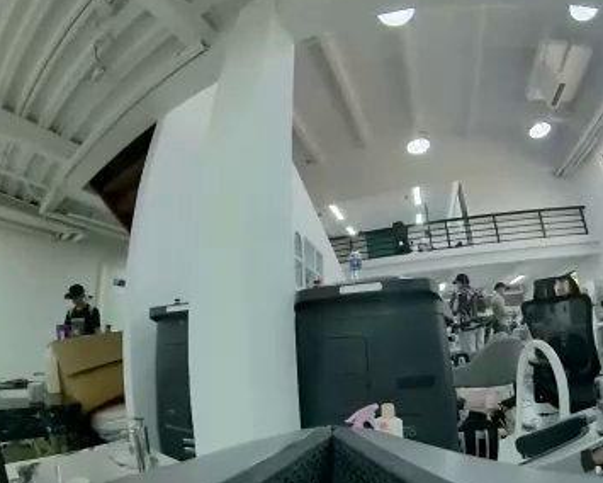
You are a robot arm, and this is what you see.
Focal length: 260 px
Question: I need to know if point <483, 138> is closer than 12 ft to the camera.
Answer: No.

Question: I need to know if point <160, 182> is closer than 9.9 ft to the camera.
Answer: Yes.

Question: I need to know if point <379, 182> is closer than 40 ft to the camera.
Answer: Yes.

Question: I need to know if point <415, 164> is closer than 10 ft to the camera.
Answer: No.

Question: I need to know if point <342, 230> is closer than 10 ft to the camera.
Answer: No.

